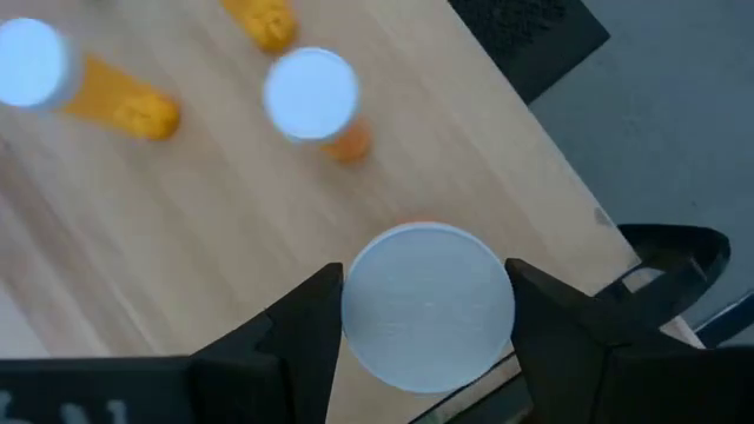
**Question:** What is the position of the translucent orange bottle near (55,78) in metres, measured from the camera along the axes x right, y down, z forward?
**Answer:** [-0.097, -0.040, 0.113]

